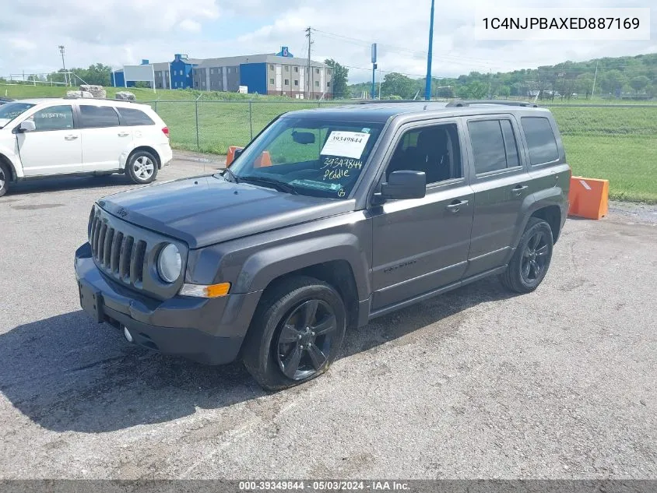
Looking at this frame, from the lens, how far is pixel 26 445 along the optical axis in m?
3.27

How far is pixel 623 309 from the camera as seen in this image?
18.6 ft

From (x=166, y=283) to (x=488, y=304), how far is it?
340 cm

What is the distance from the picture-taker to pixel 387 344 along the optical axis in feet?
15.6

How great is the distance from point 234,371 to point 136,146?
8.82 meters

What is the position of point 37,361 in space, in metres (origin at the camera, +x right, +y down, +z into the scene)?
(-2.14, 0.85, 4.26)

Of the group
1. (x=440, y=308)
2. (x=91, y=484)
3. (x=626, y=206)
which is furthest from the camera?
(x=626, y=206)

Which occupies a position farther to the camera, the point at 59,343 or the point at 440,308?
the point at 440,308

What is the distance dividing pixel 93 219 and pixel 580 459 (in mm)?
3680

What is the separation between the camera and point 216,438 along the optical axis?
3408 mm

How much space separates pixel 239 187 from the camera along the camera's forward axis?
177 inches

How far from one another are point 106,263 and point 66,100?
8.37 meters

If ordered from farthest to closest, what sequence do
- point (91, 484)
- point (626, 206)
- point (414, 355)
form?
point (626, 206)
point (414, 355)
point (91, 484)

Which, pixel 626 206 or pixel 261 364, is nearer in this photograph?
pixel 261 364

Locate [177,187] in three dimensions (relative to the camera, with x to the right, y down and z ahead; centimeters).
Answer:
(-119, -47, 458)

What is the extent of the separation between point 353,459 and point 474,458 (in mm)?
686

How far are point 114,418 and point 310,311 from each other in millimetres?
1386

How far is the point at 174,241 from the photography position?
11.5ft

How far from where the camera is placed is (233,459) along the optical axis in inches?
127

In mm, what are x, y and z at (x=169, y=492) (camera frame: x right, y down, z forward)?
(-805, 1244, 2933)

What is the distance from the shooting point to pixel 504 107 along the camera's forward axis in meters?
5.67

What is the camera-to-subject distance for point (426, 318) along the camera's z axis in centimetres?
532

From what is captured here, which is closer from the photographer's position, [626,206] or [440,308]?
[440,308]
